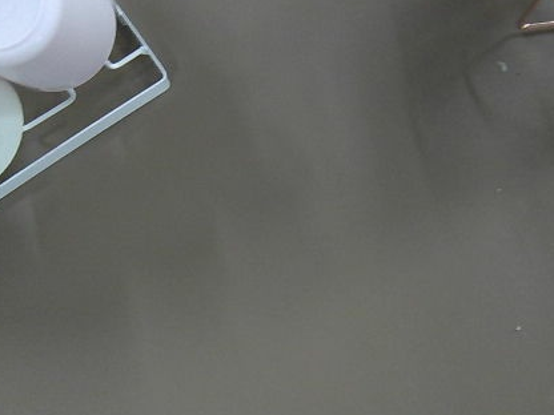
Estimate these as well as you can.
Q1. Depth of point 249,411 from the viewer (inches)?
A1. 14.8 in

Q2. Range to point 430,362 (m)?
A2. 0.384 m

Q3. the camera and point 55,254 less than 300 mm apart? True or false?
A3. False

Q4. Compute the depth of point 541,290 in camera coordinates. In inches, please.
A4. 15.5 in

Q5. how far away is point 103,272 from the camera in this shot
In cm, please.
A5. 39.6 cm

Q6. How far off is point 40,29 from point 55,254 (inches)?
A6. 6.8 in

